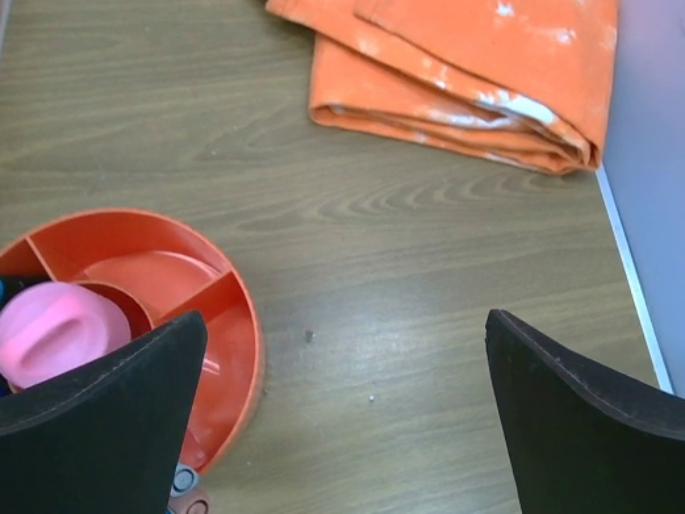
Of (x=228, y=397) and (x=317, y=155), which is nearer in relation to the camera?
(x=228, y=397)

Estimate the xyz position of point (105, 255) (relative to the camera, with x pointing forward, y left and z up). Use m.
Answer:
(0.318, 0.143, 0.001)

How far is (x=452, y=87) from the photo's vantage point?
379mm

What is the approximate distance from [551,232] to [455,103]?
0.403 feet

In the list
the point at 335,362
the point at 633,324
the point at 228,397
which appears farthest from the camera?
the point at 633,324

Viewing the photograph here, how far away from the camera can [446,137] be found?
390 mm

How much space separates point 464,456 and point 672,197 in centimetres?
25.8

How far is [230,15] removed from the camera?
41.9 cm

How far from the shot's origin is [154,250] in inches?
12.73

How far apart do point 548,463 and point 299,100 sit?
0.352m

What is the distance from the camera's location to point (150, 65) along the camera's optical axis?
1.316 ft

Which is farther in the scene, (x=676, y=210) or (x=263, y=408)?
(x=676, y=210)

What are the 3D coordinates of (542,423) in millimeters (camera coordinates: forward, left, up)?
(102, -40, -34)

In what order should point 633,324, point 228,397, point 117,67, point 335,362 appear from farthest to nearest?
point 117,67
point 633,324
point 335,362
point 228,397

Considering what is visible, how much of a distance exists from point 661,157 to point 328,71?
271 mm

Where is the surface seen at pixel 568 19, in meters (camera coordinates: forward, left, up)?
(0.387, -0.174, 0.184)

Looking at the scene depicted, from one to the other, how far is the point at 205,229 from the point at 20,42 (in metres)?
0.208

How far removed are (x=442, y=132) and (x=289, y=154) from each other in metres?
0.116

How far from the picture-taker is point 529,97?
0.365 metres

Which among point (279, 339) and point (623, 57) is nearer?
point (279, 339)

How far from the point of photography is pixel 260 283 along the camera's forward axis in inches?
14.26

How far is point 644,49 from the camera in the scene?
39.8 centimetres

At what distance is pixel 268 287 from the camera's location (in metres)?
0.362
